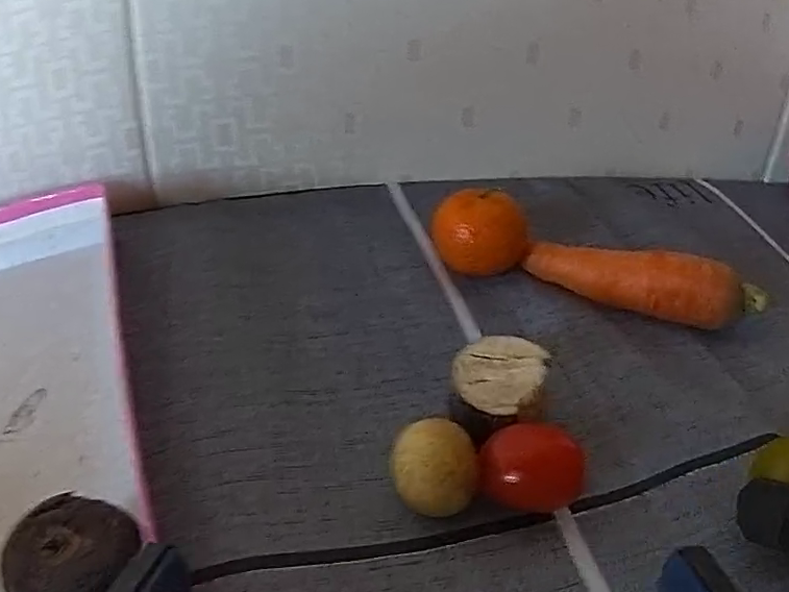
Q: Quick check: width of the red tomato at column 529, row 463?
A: Around 2.9 cm
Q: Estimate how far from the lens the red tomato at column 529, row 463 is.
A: Around 17.4 cm
